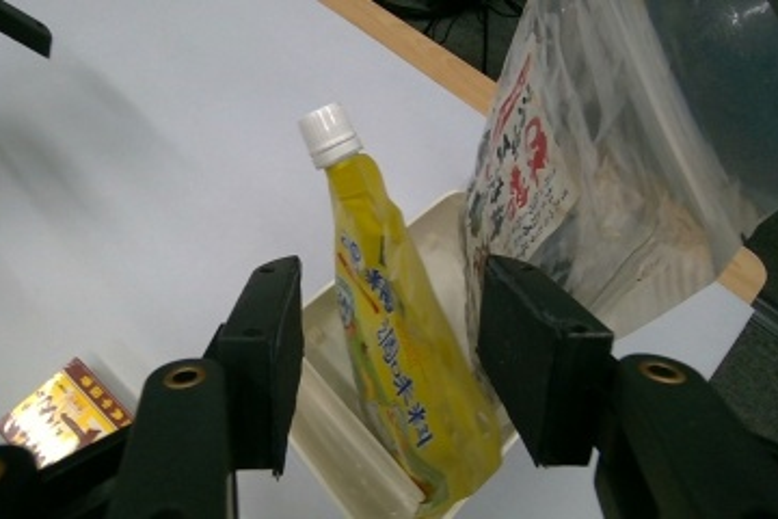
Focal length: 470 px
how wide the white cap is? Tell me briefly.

Probably around 0.019 m.

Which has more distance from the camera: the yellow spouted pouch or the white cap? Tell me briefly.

Farther: the yellow spouted pouch

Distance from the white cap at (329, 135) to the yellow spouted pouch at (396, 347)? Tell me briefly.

About 0.096 m.

